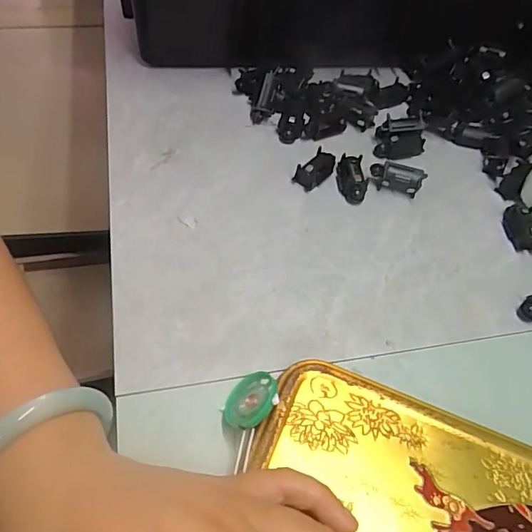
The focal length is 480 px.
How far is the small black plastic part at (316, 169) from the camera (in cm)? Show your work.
Edge pixels: (297, 183), (332, 154)
True size: about 3.1 cm
Size in the image = sqrt((332 - 297)^2 + (183 - 154)^2) = 45 px
Distance = focal length * true size / size in the image = 480 * 3.1 / 45 = 33.1 cm
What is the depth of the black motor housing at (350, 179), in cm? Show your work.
Edge pixels: (352, 156), (352, 204)
True size: about 3.3 cm
Size in the image = 204 - 156 = 48 px
Distance = focal length * true size / size in the image = 480 * 3.3 / 48 = 33.0 cm
